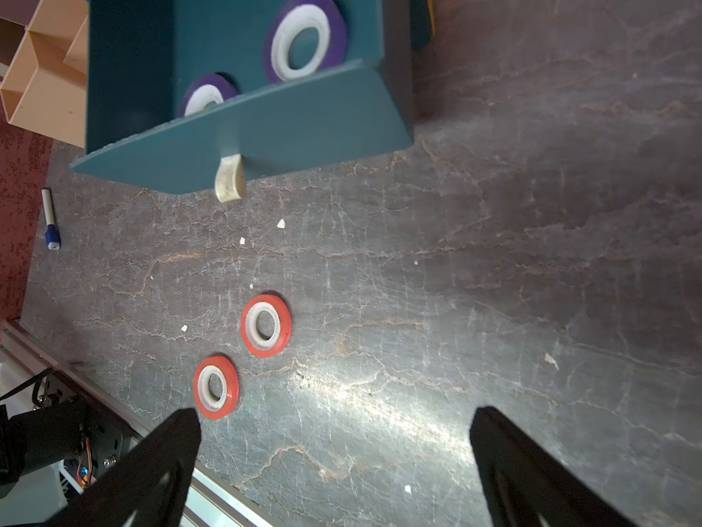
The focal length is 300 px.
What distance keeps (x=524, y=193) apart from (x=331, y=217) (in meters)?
0.139

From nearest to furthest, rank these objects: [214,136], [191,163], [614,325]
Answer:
[214,136], [191,163], [614,325]

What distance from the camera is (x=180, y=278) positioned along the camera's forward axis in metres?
0.318

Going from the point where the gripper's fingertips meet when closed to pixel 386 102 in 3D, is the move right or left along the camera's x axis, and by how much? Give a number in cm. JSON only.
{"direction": "right", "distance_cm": 1.9}

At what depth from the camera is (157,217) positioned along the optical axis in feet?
1.121

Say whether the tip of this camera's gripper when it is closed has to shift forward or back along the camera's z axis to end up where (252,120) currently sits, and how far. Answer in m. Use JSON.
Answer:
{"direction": "forward", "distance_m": 0.023}

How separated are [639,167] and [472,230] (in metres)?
0.091

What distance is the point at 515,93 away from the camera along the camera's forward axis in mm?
204

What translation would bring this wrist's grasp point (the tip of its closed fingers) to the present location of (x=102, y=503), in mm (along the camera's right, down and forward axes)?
(-44, -4, -39)

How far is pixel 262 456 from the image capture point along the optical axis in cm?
26.2

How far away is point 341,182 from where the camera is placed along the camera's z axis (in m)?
0.249

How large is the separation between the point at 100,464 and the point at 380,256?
1.323ft

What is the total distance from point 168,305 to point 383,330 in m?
0.251

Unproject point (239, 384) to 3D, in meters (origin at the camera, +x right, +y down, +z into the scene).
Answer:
(-0.108, 0.108, 0.278)

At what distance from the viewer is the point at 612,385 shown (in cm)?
17.7

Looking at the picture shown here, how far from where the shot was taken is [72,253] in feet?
1.362

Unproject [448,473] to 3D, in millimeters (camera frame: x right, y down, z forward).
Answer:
(64, 131, 205)

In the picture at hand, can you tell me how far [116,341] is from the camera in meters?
0.358

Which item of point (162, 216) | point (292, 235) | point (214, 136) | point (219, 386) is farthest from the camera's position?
point (162, 216)

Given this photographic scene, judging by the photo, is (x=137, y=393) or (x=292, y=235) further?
(x=137, y=393)

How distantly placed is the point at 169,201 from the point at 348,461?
319 mm

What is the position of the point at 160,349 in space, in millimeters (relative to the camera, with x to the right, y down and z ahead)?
(-218, 92, 323)

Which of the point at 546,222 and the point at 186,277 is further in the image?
the point at 186,277

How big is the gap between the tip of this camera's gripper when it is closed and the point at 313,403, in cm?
16.4

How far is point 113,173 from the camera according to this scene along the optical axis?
0.540 ft

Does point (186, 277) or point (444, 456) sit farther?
point (186, 277)
